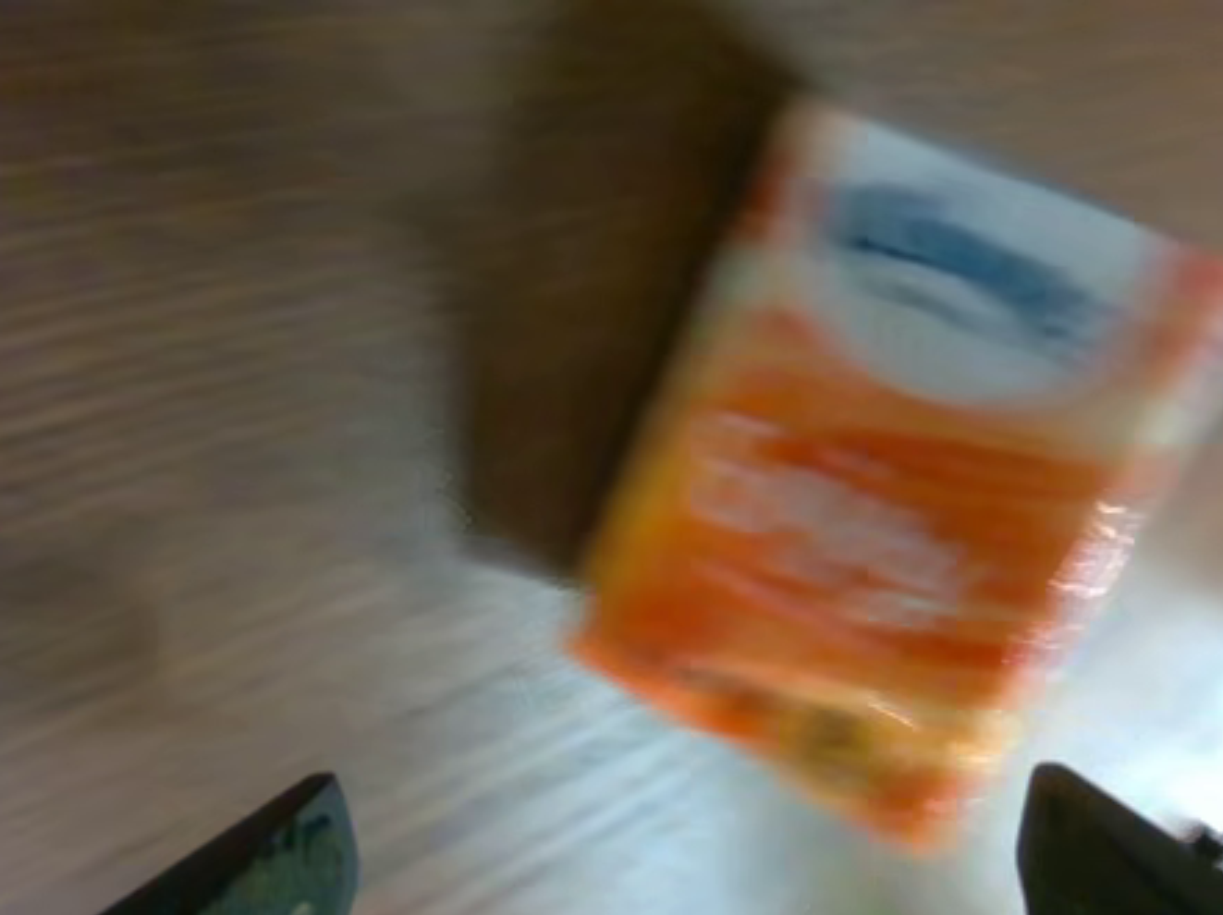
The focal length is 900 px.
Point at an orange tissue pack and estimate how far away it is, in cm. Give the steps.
Location: (963, 347)
Edge pixels: (771, 763), (1035, 186)
Span in pixels = sqrt((1035 - 771)^2 + (763 - 186)^2) = 635 px
Actual span ≈ 7.7 cm
Depth = focal length * actual span / span in pixels = 900 * 7.7 / 635 = 10.9 cm
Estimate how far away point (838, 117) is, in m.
0.107
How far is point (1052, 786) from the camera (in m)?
0.088
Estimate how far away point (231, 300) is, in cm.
8.6
